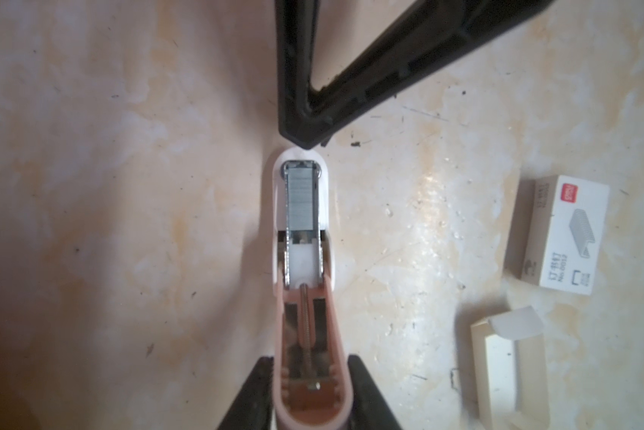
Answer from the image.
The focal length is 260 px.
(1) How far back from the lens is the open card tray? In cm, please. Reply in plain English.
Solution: Around 14.8 centimeters.
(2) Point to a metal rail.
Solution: <288, 217>
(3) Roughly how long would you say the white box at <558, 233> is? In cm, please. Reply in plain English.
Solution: Roughly 5.4 centimeters.
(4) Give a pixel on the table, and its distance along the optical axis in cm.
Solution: <97, 198>, 12.5 centimeters
